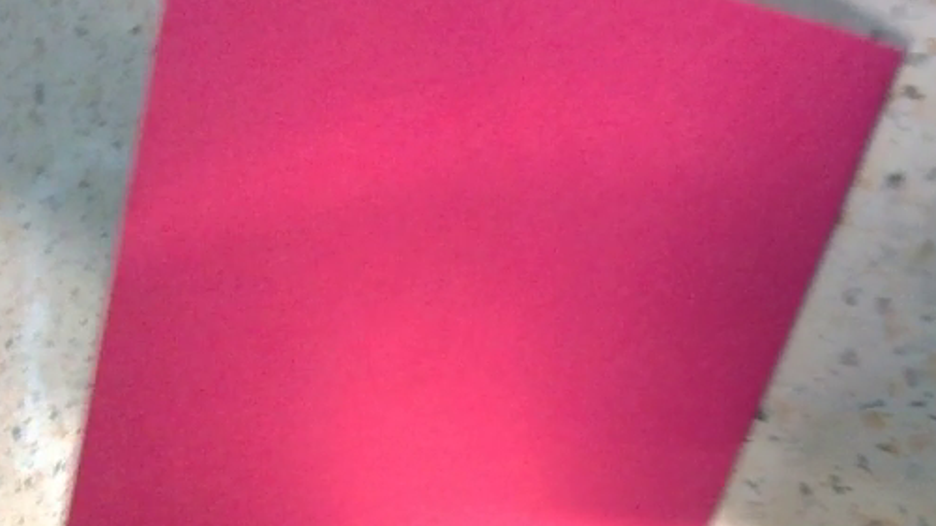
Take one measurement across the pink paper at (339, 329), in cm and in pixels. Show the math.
Physical size ≈ 9.1 cm
Opposite edges: (115, 286), (753, 409)
Apparent size = √((753 - 115)² + (409 - 286)²) = 650 px
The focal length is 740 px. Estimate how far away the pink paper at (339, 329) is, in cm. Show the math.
Depth = focal length × physical size / apparent size = 740 × 9.1 / 650 = 10.4 cm
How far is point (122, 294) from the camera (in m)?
0.099
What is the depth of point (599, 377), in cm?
10.9
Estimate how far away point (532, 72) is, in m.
0.097
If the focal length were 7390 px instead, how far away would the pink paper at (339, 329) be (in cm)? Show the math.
Depth = focal length × physical size / apparent size = 7390 × 9.1 / 650 = 103.5 cm
